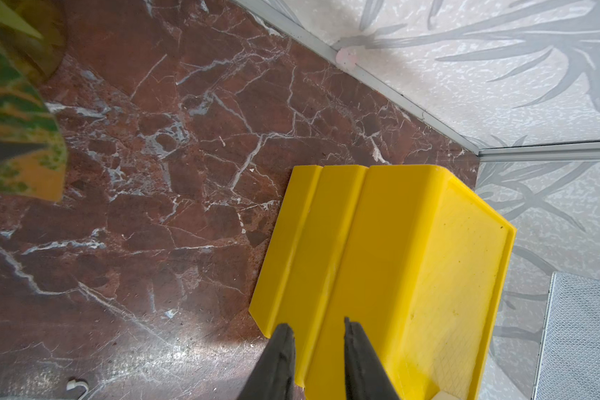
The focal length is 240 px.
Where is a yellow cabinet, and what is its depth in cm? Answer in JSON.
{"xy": [403, 247], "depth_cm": 17.0}
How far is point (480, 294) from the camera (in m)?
0.24
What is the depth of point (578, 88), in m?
0.40
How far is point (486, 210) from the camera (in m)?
0.22
